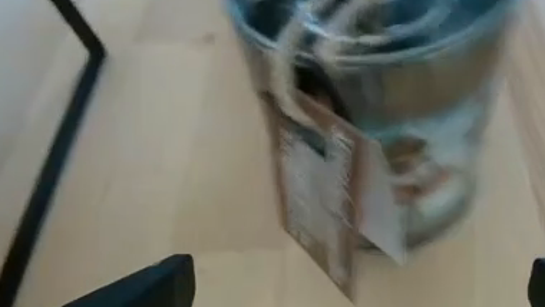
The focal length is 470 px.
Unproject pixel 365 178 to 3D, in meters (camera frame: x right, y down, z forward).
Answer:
(0.020, 0.006, 0.100)

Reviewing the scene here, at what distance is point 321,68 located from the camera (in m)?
0.10

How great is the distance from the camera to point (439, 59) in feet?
0.34

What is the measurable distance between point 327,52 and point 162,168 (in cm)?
13.0

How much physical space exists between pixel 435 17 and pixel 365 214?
52 millimetres

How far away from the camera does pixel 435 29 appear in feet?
0.37

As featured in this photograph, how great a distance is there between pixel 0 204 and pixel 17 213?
1.2 centimetres

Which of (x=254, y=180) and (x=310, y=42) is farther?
(x=254, y=180)

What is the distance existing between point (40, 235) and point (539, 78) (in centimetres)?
22.9

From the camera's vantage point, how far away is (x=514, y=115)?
0.19 m

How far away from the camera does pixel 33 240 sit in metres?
0.20

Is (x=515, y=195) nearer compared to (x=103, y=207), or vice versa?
(x=515, y=195)

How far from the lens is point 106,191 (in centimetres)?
21.3

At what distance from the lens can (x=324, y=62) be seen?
0.334ft

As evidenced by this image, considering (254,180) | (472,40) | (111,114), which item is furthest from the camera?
(111,114)

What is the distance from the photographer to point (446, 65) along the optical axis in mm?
104

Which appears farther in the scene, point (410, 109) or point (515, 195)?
point (515, 195)

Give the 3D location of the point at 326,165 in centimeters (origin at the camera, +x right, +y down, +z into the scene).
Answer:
(1.3, 0.3, 10.7)

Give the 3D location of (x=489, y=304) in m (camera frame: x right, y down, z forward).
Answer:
(0.073, 0.051, 0.146)

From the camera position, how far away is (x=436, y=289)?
15.4 centimetres

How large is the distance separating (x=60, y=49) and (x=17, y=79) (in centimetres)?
2.9

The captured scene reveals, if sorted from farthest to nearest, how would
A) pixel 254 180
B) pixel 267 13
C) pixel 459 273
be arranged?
pixel 254 180, pixel 459 273, pixel 267 13

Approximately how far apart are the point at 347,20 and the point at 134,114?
0.15 metres
